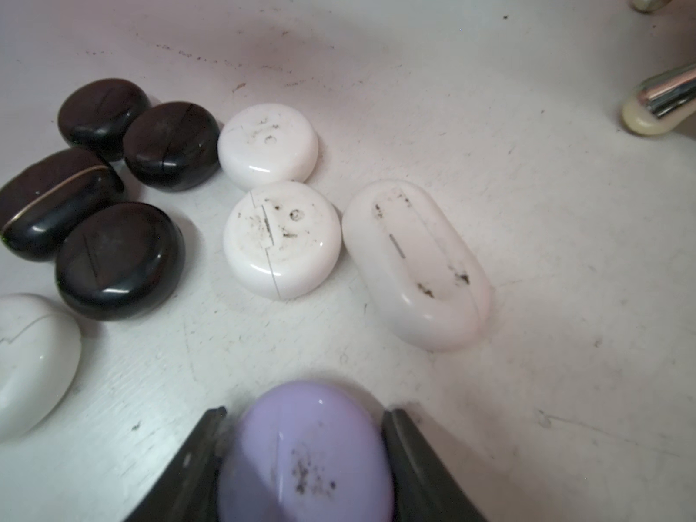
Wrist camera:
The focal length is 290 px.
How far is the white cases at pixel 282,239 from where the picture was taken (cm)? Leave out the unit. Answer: 10.8
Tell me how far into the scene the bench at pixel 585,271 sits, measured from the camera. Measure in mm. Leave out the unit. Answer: 133
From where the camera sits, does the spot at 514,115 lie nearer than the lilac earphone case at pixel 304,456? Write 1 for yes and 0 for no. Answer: 0
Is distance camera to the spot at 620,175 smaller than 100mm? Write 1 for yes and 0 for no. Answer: 0
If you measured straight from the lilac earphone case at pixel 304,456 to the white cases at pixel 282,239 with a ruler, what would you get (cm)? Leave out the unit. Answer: 6.6
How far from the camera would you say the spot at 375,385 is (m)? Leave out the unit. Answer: 0.107
